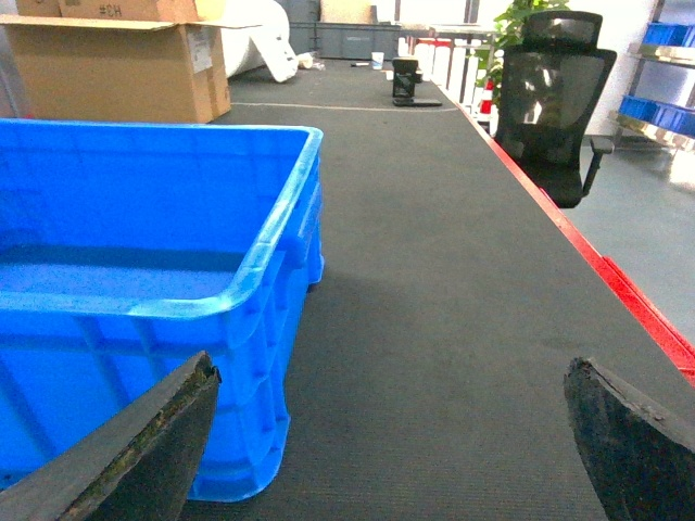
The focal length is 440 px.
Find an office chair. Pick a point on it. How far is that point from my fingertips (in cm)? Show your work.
Where the fingertips would meet: pixel (393, 367), depth: about 10.1 cm
Office chair: pixel (554, 103), depth: about 200.5 cm
Forward = object depth - fingertip depth = 200.5 - 10.1 = 190.4 cm
Right of the fingertips: about 91.4 cm
Down from the fingertips: about -79.3 cm
Straight-line distance = sqrt(forward^2 + right^2 + down^2) = sqrt(190.4^2 + 91.4^2 + (-79.3)^2) = 225.6 cm
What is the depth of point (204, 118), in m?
1.143
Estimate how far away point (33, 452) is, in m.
0.265
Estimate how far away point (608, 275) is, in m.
0.559
